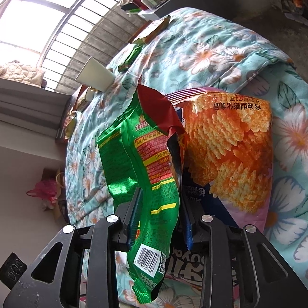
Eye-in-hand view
Give me the range from the camera to the orange chip bag at column 231, row 147. [millimeters] Roughly is fine.
=> Roughly 95 millimetres.
How far is the spot at column 86, row 41 from where the picture was taken? [millimeters] Roughly is fine.
=> I'd estimate 1409 millimetres.
Distance of the spot at column 99, row 105 from the lens? [millimeters] Roughly is fine.
=> Close to 320 millimetres.
Estimate, in the real 3D scene, the distance from the spot at column 64, row 136 to the orange chip bag at column 231, row 147. [millimeters] Roughly is fine.
=> It's about 1070 millimetres.
Give the depth of the spot at column 125, row 249 relative to the camera. [millimeters] Roughly is fine.
=> I'd say 66 millimetres.
Find the difference in distance from the camera, the spot at column 68, row 95 versus the spot at column 252, row 161. [millimeters] Roughly is fine.
=> The spot at column 68, row 95 is 1029 millimetres farther back.
What's the depth of the spot at column 266, row 191 in this frame? [millimeters] Roughly is fine.
=> 77 millimetres.
